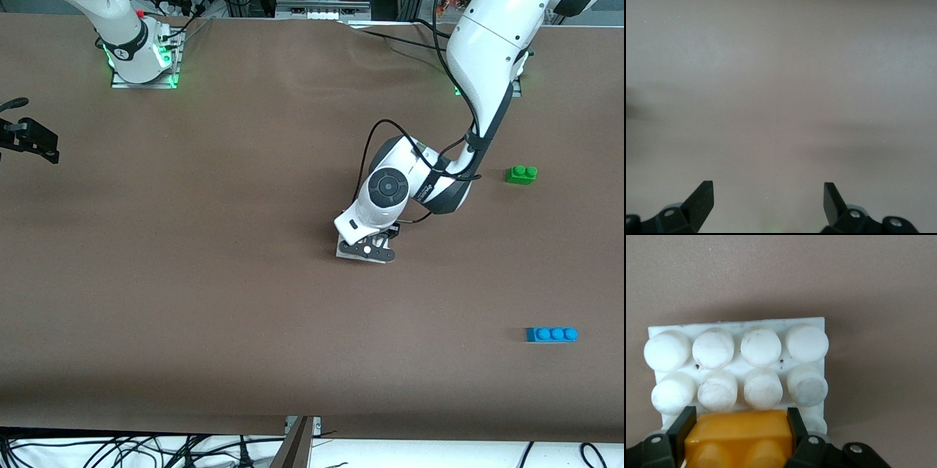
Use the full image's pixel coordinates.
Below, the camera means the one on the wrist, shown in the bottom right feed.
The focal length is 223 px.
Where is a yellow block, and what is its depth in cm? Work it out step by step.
Location: (738, 441)
Edges: (685, 439), (792, 439)
Apparent span = 792 - 685 = 107 px
True span ~ 5.8 cm
Distance = focal length * true span / apparent span = 223 * 5.8 / 107 = 12.1 cm
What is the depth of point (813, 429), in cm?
15.3
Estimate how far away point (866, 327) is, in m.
0.172
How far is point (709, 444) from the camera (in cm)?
11.7
